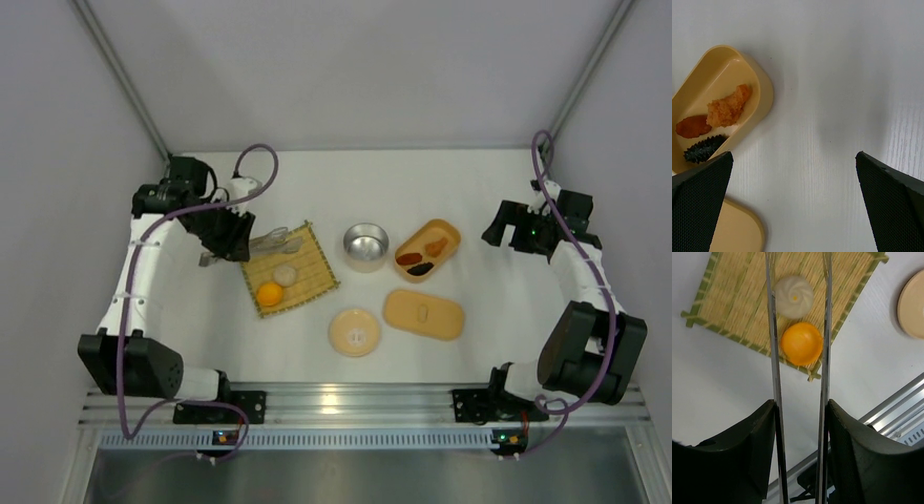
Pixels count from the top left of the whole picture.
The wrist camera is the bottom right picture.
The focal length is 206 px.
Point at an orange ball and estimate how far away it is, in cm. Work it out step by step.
Pixel: (801, 344)
Edge pixels: (791, 325), (813, 363)
Apparent size = √((813 − 791)² + (363 − 325)²) = 44 px
Physical size ≈ 6.6 cm
Distance from the camera = focal length × physical size ÷ apparent size = 206 × 6.6 ÷ 44 = 30.9 cm
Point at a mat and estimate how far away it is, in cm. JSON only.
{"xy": [733, 299], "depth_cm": 29.8}
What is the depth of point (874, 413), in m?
0.41
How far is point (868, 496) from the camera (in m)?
0.07
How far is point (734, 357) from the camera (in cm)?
33.3
